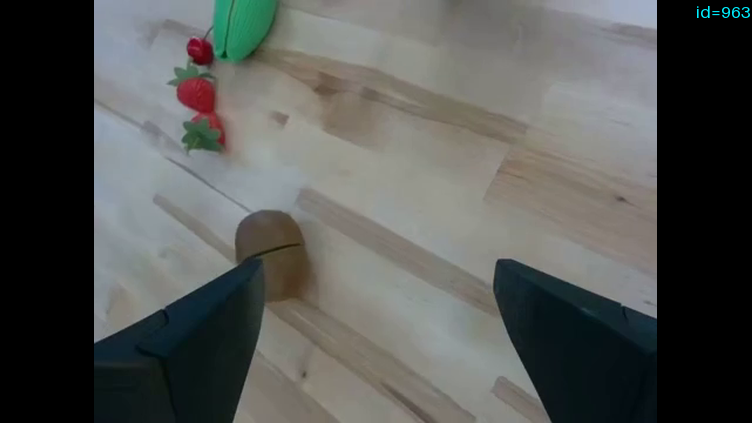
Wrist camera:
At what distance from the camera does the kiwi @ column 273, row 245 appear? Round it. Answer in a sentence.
It's about 10in away.

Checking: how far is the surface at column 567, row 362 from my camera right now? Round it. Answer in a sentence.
That's 3in.

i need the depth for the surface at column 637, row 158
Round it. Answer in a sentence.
It's about 9in away.

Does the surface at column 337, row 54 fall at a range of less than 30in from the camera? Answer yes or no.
Yes

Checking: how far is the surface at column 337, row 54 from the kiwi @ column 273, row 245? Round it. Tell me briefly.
Looks like 6in.

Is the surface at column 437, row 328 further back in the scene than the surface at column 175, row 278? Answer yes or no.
No

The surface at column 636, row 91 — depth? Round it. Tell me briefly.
About 9in from the camera.

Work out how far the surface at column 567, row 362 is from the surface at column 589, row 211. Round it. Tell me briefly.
7in

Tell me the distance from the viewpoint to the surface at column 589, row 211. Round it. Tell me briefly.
Close to 9in.

